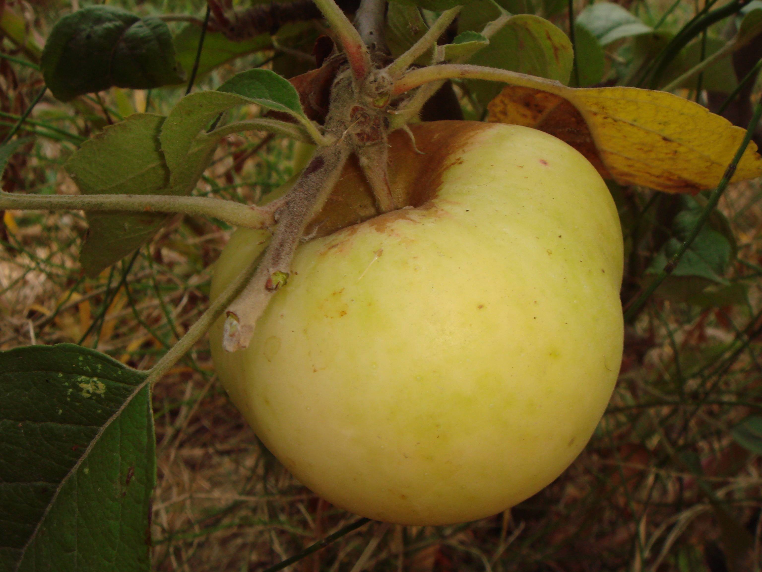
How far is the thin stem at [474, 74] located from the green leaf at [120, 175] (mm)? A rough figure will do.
Looks like 83 millimeters.
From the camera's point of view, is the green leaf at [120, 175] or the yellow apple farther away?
I think the green leaf.
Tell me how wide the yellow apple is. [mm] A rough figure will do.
My estimate is 82 millimeters.
